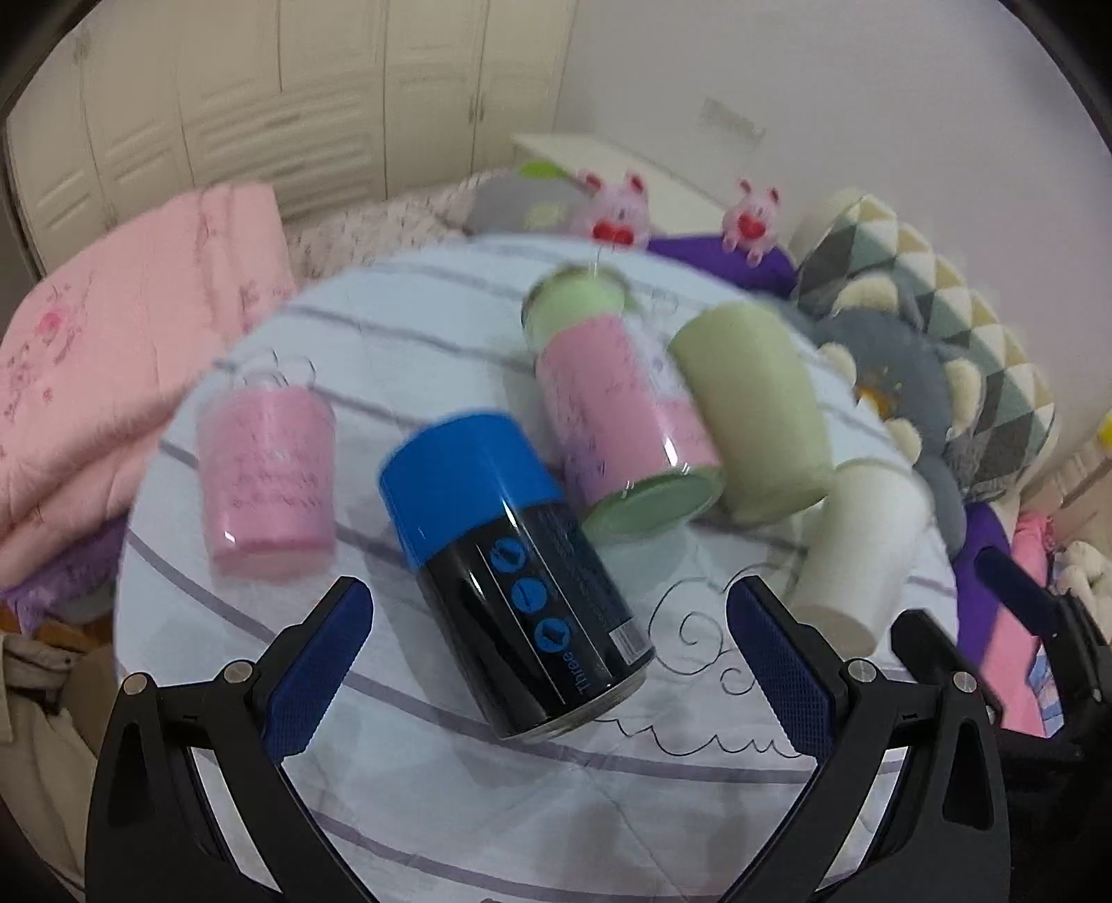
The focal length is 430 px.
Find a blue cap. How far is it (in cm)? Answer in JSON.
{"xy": [469, 481], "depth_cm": 13.9}
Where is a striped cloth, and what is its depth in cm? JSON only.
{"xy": [487, 820], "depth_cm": 12.1}
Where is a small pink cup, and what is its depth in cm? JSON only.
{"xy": [268, 476], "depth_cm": 13.5}
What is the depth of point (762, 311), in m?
0.202
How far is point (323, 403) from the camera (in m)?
0.168
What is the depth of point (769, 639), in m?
0.081
